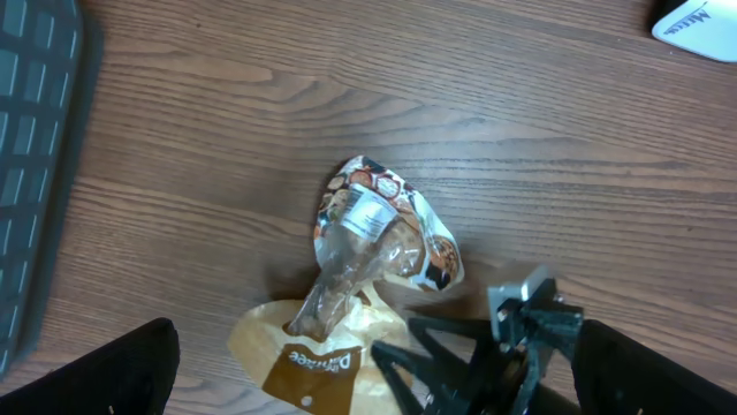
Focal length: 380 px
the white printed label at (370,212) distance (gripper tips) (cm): 19.6
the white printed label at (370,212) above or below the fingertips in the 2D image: above
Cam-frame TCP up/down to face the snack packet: down
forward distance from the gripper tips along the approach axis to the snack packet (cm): 14.1
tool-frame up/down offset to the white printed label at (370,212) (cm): down 5.7
